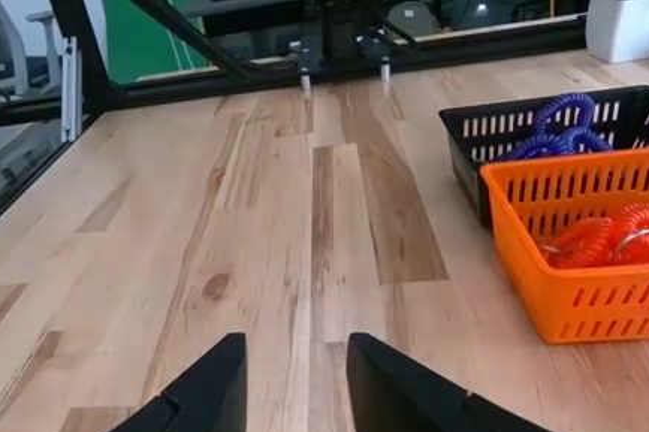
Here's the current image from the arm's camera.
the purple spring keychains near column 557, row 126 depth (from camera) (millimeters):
375
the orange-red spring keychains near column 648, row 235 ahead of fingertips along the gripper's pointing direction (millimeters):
141
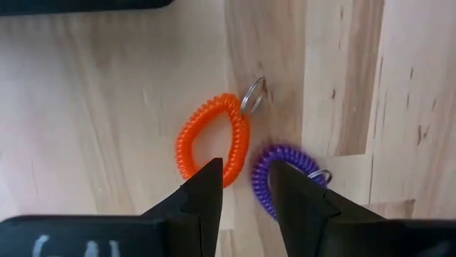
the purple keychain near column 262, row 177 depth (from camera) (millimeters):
142
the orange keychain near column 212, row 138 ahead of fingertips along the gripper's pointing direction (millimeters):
34
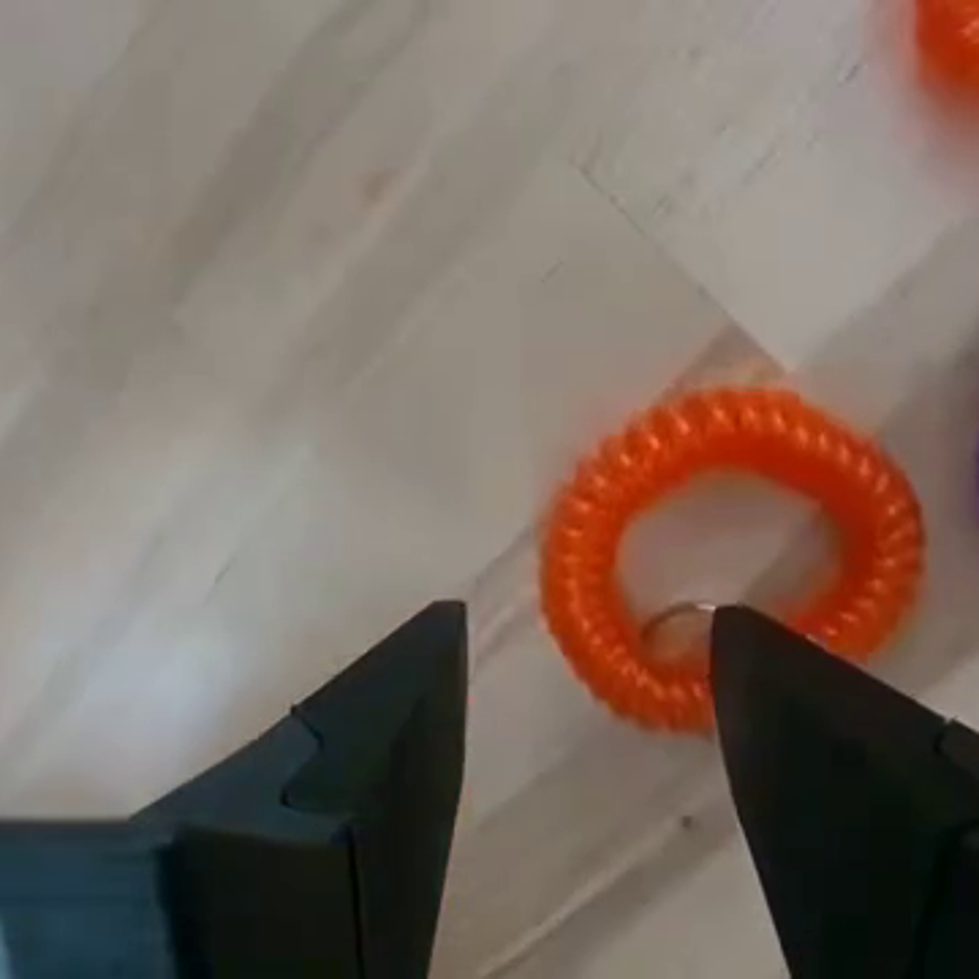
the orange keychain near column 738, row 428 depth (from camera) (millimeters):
122
